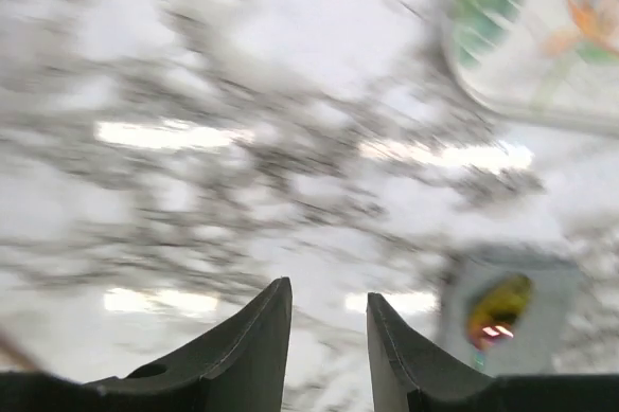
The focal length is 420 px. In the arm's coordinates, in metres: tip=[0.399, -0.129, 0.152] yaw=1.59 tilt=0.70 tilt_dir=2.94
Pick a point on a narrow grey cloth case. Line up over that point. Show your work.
Narrow grey cloth case: pixel (526, 354)
Spot straight below the gripper: (296, 241)
Offset right in the picture ≈ 0.165 m
Offset up in the picture ≈ -0.086 m
Picture right, in the arm's axes = (cos(yaw), sin(yaw)) = (cos(1.59), sin(1.59)) = (-0.019, 1.000)
Picture up, in the arm's axes = (-sin(yaw), cos(yaw)) = (-1.000, -0.019)
Move = offset right * picture right + offset up * picture up = 0.165 * (-0.019, 1.000) + (-0.086) * (-1.000, -0.019) = (0.083, 0.167) m
Goal = tip + move = (0.399, -0.129) + (0.083, 0.167) = (0.482, 0.038) m
Length of the move = sqrt(0.083^2 + 0.167^2) = 0.186 m
Already lined up (within 0.02 m)? 0.186 >= 0.02, so no
